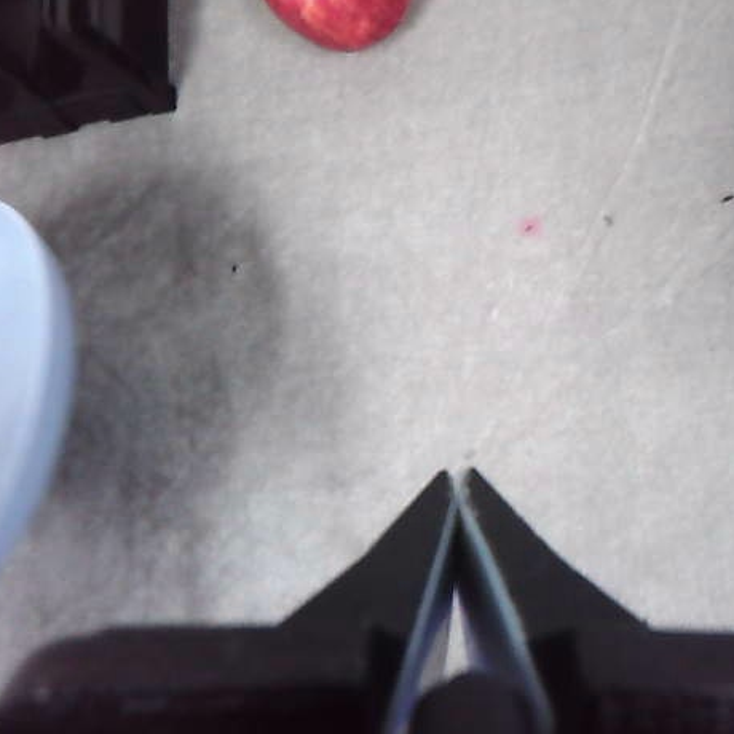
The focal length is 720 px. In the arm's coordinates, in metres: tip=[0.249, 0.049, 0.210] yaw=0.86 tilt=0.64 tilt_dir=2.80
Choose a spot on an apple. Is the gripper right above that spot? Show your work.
Apple: at (343, 8)
Where the gripper would land: (572, 502)
Error right in the picture: about -0.096 m
Error up in the picture: about 0.228 m
Picture right, in the arm's axes = (cos(yaw), sin(yaw)) = (cos(0.86), sin(0.86)) = (0.652, 0.758)
Picture up, in the arm's axes = (-sin(yaw), cos(yaw)) = (-0.758, 0.652)
Move = error right * picture right + error up * picture up = -0.096 * (0.652, 0.758) + 0.228 * (-0.758, 0.652) = (-0.235, 0.076) m
New position = tip + move = (0.249, 0.049) + (-0.235, 0.076) = (0.014, 0.125) m
Distance to move = sqrt((-0.235)^2 + 0.076^2) = 0.247 m
Lined up (within 0.02 m)? 0.247 >= 0.02, so no
